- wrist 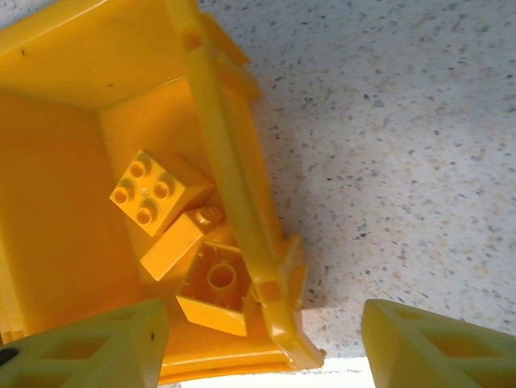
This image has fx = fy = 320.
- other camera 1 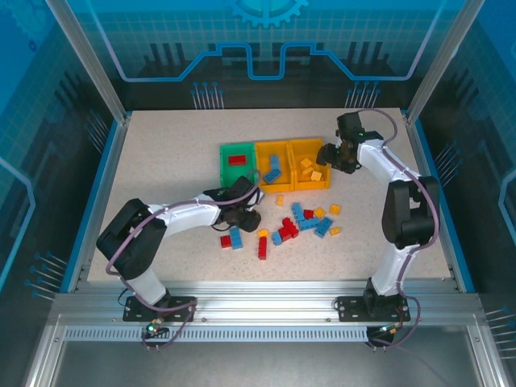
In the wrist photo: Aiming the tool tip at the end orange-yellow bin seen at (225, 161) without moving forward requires 1.3 cm to the left and 3.6 cm up.
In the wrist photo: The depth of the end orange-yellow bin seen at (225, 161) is 10.6 cm.
